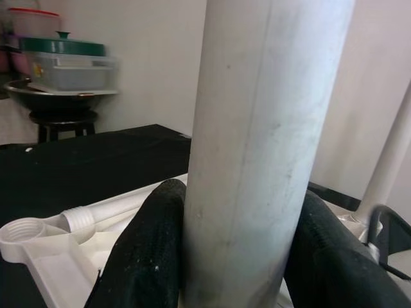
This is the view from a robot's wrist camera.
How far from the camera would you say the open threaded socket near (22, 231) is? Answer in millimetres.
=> Approximately 322 millimetres
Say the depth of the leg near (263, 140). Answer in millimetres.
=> Approximately 56 millimetres
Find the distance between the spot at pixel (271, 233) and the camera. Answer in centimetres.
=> Approximately 6.2 centimetres
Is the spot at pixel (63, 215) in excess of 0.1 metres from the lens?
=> Yes
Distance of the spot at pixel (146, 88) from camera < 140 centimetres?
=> Yes
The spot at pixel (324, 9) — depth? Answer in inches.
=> Approximately 2.0 inches
